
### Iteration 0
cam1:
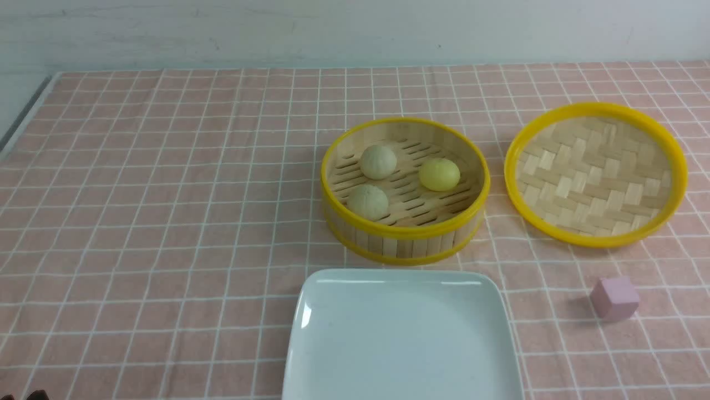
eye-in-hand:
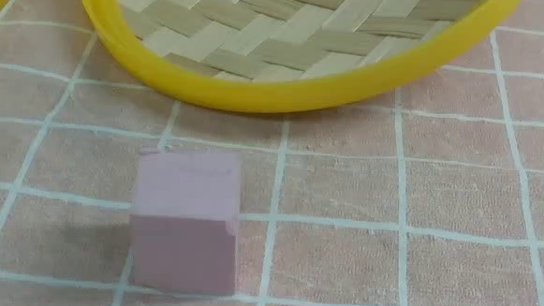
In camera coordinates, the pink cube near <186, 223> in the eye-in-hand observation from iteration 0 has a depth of eleven inches.

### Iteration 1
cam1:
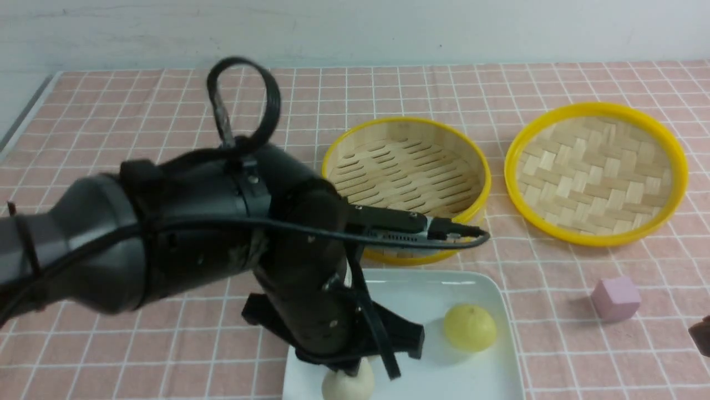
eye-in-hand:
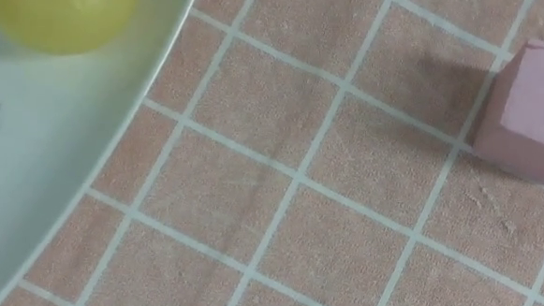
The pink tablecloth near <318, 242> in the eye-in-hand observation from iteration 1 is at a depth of twelve inches.
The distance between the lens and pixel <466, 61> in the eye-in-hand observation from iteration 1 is thirteen inches.
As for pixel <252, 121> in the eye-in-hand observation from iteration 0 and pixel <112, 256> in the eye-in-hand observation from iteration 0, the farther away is pixel <252, 121> in the eye-in-hand observation from iteration 0.
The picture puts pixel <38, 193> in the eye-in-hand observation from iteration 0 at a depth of thirteen inches.
